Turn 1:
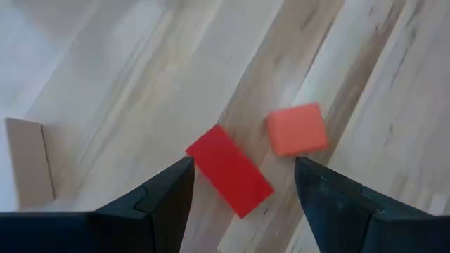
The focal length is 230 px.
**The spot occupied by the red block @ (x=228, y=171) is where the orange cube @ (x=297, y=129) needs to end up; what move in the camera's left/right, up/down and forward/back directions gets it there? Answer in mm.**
left: 43, then down: 28, then forward: 9

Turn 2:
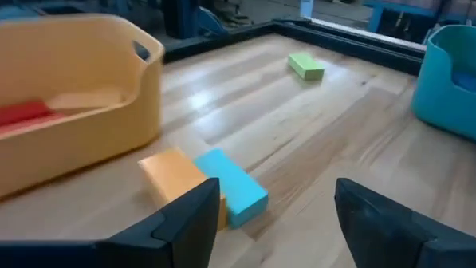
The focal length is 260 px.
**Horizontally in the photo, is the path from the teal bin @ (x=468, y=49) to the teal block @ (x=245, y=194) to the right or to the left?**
left

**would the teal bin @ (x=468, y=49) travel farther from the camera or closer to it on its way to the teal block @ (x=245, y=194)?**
closer

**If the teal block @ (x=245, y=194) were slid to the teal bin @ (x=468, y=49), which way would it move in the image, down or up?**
up

